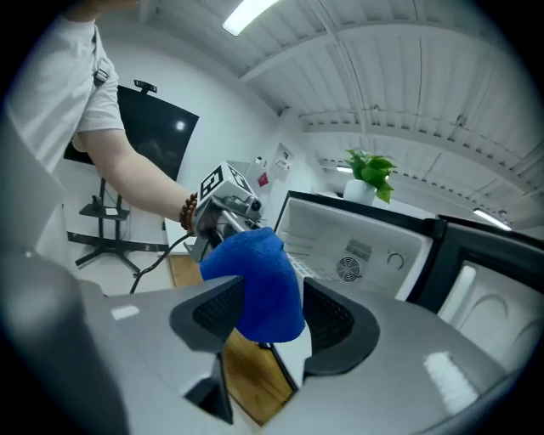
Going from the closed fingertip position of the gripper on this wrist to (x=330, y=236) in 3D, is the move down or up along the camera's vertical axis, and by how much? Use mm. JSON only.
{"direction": "down", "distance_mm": 35}

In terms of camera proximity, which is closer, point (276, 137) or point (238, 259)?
point (238, 259)

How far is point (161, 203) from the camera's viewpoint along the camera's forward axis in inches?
7.50

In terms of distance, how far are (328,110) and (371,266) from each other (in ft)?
8.07

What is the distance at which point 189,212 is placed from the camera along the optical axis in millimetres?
203

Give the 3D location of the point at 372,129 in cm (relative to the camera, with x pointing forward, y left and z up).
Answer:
(153.2, -157.0, 136.7)

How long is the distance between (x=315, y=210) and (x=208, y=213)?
0.961ft

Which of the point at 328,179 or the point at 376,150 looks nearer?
the point at 376,150

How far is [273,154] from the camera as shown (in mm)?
2106

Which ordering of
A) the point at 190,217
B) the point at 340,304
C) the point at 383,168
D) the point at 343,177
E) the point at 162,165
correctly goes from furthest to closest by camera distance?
1. the point at 343,177
2. the point at 162,165
3. the point at 383,168
4. the point at 190,217
5. the point at 340,304

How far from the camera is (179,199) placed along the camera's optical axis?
0.21 metres

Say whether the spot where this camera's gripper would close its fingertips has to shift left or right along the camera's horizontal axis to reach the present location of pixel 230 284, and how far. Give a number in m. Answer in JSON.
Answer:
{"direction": "left", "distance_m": 0.029}

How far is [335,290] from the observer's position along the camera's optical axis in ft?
0.24

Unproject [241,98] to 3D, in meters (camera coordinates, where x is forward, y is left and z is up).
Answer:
(1.510, 0.497, 1.761)

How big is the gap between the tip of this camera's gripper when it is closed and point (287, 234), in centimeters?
35.5

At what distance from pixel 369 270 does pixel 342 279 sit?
0.311ft

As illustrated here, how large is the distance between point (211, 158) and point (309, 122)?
2077 millimetres

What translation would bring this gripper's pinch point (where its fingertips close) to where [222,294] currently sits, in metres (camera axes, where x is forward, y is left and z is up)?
(-0.027, 0.031, -0.004)

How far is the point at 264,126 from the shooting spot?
1933 mm

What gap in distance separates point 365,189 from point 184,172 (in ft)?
5.96

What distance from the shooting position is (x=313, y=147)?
2868 mm

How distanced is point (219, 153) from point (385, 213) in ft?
6.33

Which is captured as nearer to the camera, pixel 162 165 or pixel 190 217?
pixel 190 217

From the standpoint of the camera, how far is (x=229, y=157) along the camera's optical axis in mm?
1726

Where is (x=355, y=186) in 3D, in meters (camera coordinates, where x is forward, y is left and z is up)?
(0.322, -0.227, 0.079)

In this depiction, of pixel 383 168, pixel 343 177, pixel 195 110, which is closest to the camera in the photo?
pixel 383 168

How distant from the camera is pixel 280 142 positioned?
2.12 m
